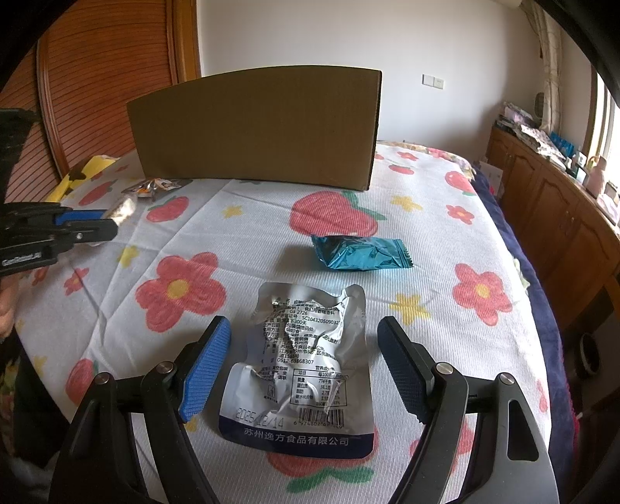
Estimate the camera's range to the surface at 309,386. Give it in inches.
3.4 in.
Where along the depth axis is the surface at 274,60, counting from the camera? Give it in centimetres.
144.7 cm.
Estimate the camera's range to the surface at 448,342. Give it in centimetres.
11.3 cm.
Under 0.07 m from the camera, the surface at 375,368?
No.
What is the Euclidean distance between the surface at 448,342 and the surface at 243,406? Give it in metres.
0.113 m.
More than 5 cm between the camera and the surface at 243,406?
Yes.
